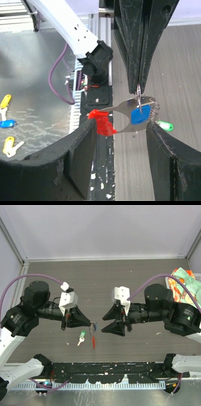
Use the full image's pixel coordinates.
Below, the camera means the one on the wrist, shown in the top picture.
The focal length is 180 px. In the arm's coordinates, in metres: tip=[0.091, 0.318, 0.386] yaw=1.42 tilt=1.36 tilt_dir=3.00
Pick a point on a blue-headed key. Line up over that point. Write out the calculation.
Blue-headed key: at (140, 115)
Going straight down, the gripper lands at: (125, 175)
Offset right in the picture ≈ 0.019 m
Offset up in the picture ≈ 0.023 m
Picture right, in the arm's axes = (cos(yaw), sin(yaw)) = (cos(1.42), sin(1.42)) = (0.150, 0.989)
Picture up, in the arm's axes = (-sin(yaw), cos(yaw)) = (-0.989, 0.150)
Move = offset right × picture right + offset up × picture up = 0.019 × (0.150, 0.989) + 0.023 × (-0.989, 0.150) = (-0.020, 0.022) m
New position = tip + move = (0.091, 0.318) + (-0.020, 0.022) = (0.071, 0.340) m
Distance to move = √((-0.020)² + 0.022²) = 0.030 m
Lined up before moving (within 0.02 m)? 0.030 ≥ 0.02, so no
